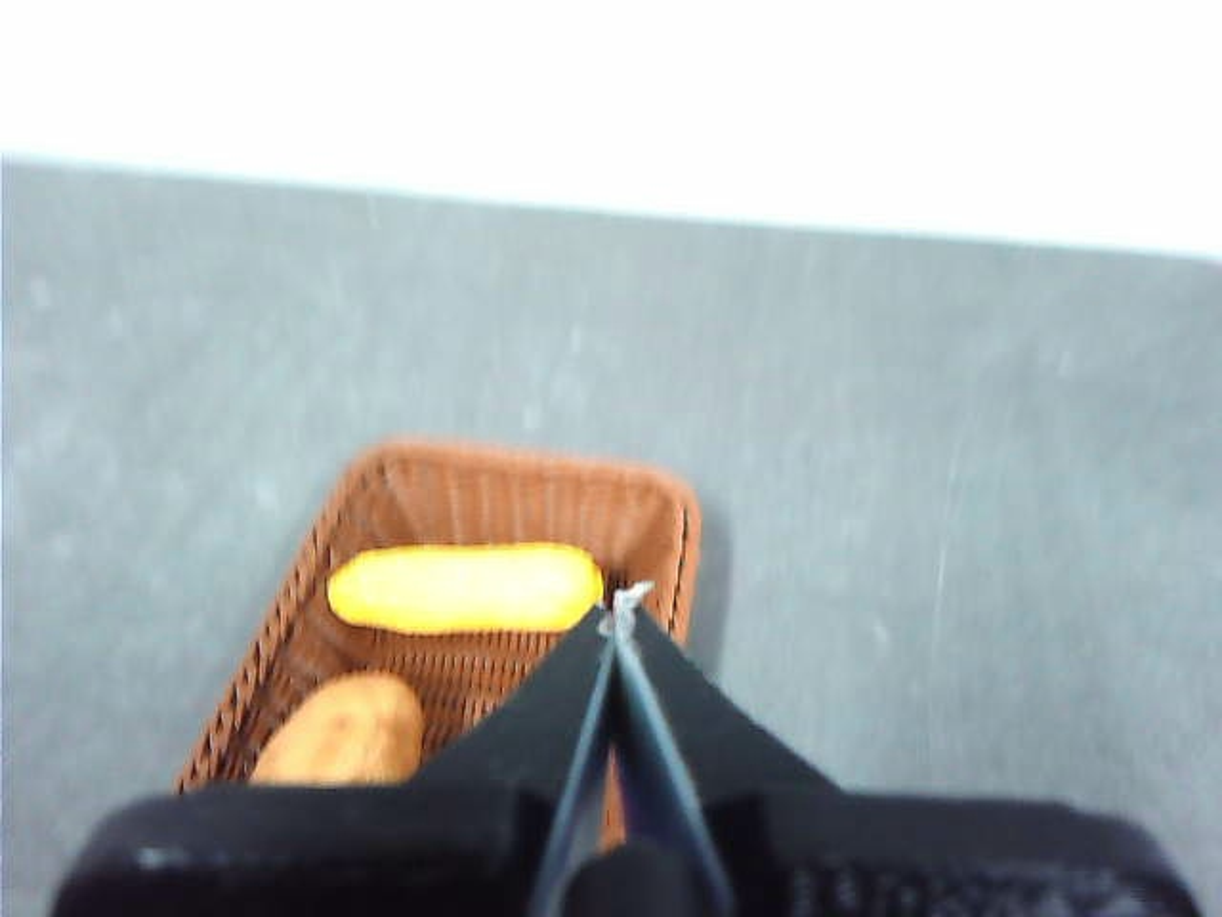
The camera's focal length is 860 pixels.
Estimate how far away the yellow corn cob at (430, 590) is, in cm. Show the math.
Actual size ≈ 13.3 cm
Endpoints: (327, 592), (602, 587)
Size in the image = √((602 − 327)² + (592 − 587)²) = 275 px
Depth = focal length × actual size / size in the image = 860 × 13.3 / 275 = 41.6 cm
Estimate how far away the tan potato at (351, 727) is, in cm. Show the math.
Actual size ≈ 5.8 cm
Endpoints: (281, 727), (424, 727)
Size in the image = 424 − 281 = 143 px
Depth = focal length × actual size / size in the image = 860 × 5.8 / 143 = 34.9 cm
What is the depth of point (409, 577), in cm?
41.7
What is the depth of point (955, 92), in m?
0.645
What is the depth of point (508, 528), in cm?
48.2
